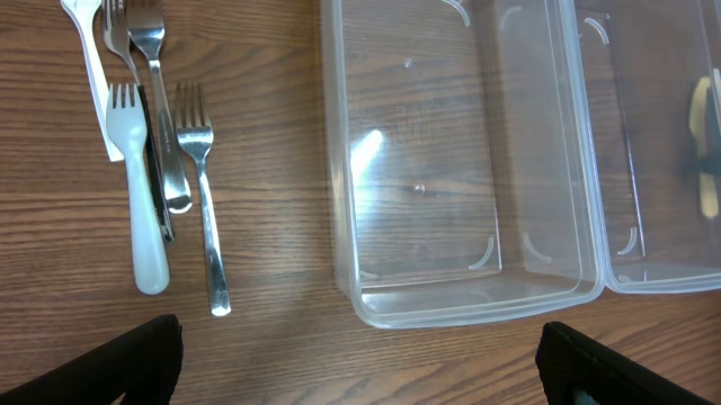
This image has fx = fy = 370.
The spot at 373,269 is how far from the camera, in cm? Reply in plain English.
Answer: From the lens, the spot at 373,269 is about 31.1 centimetres away.
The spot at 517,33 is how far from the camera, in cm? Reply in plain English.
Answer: From the lens, the spot at 517,33 is about 38.9 centimetres away.
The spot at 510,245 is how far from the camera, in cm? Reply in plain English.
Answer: From the lens, the spot at 510,245 is about 35.1 centimetres away.
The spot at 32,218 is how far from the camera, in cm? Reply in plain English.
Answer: From the lens, the spot at 32,218 is about 24.8 centimetres away.
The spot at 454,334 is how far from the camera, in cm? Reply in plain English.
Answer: From the lens, the spot at 454,334 is about 32.4 centimetres away.
